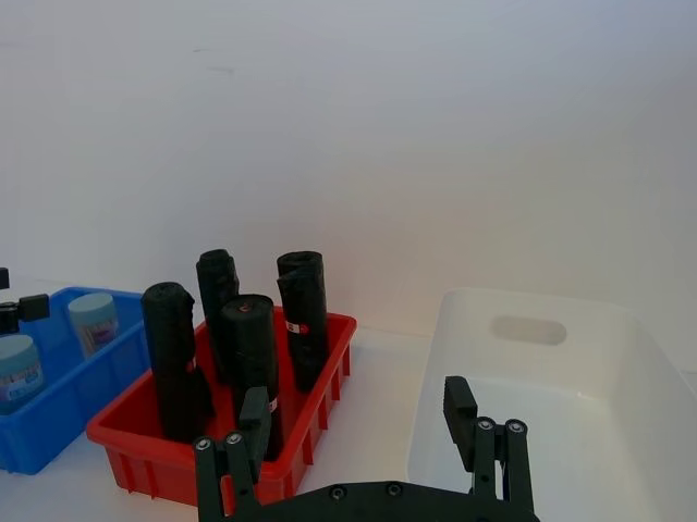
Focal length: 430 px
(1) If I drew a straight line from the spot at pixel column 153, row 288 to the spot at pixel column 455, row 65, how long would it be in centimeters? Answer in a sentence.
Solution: The distance is about 38.3 centimetres.
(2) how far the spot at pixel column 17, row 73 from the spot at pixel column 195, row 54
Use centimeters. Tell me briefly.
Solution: ~30.2 centimetres
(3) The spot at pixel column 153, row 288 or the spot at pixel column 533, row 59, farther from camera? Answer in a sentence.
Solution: The spot at pixel column 533, row 59 is more distant.
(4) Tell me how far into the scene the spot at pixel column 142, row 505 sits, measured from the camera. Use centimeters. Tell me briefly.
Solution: About 36.0 centimetres from the camera.
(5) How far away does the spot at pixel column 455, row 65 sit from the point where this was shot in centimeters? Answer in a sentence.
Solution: It's about 46.2 centimetres away.
